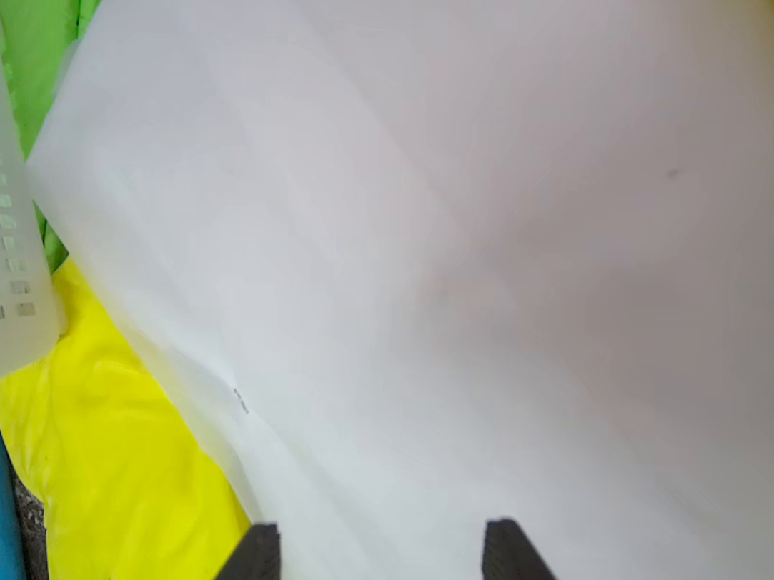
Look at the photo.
(1) Does the white raincoat located at (436, 182) appear on the left or right relative to the tool tip?
Solution: right
(2) If the end effector travels 20 centimeters straight along where it's pointed, does it stop short of the white raincoat located at (436, 182)? (yes/no)
Solution: No.
(3) Vertical misalignment, gripper frame, to the white raincoat located at (436, 182): how much and which way in centimetres?
Solution: up 4.9
